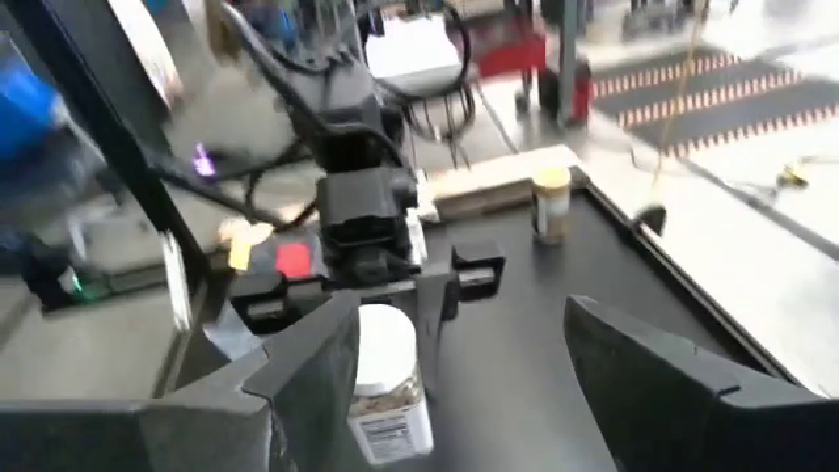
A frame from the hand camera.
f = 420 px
1. If the photo were cut vertically halfway between the lid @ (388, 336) and the white-lidded spice jar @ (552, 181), would the white-lidded spice jar be on the right or left piece?
right
2. In a horizontally mirrored copy of this shot, the white-lidded spice jar sits on which side of the lid, right or left?
left
3. For a loop over y counting up from 0 in top-left-origin pixel coordinates, which is reached first, the white-lidded spice jar or the lid?
the white-lidded spice jar
